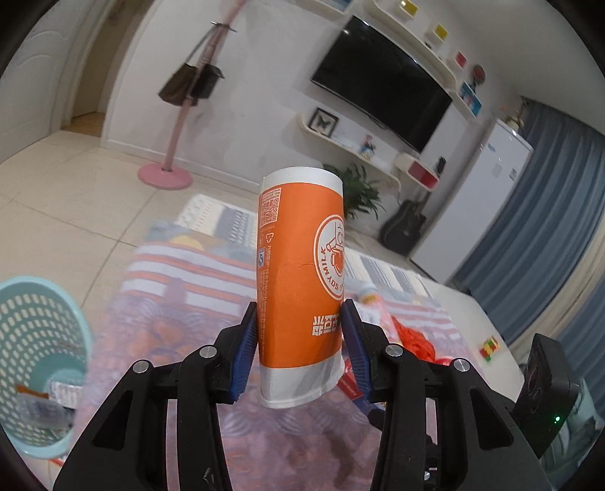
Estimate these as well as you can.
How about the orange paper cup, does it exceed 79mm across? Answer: no
